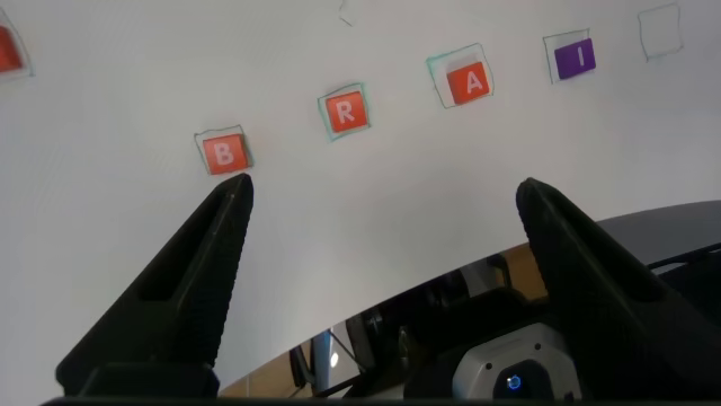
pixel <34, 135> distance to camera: 28.3 cm.
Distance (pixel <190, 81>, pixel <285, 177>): 11.0 cm.
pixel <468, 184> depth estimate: 36.1 cm.
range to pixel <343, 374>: 88.7 cm.
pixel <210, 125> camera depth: 30.6 cm.
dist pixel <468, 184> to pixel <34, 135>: 37.5 cm.
